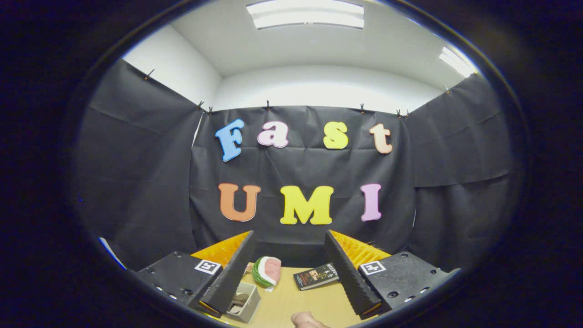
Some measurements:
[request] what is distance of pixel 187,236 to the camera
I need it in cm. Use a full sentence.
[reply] The z-distance from the camera to pixel 187,236 is 80.7 centimetres.
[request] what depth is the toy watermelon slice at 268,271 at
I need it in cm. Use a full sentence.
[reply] The toy watermelon slice at 268,271 is at a depth of 55.5 centimetres.
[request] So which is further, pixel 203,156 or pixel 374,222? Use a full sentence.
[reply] Between pixel 374,222 and pixel 203,156, the one that lies farther from the camera is pixel 203,156.
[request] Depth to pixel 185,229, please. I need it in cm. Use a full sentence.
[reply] Pixel 185,229 sits 81.7 centimetres from the camera.
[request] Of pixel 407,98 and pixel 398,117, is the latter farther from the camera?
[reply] no
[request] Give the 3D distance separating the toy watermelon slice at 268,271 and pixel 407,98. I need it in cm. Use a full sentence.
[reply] Measured in 3D, the distance from the toy watermelon slice at 268,271 to pixel 407,98 is 291.4 centimetres.
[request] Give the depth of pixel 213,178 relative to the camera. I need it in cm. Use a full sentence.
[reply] Pixel 213,178 appears at a camera distance of 105.5 centimetres.
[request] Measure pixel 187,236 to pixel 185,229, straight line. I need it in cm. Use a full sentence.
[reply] Measured point to point, pixel 187,236 and pixel 185,229 are 7.0 centimetres apart.
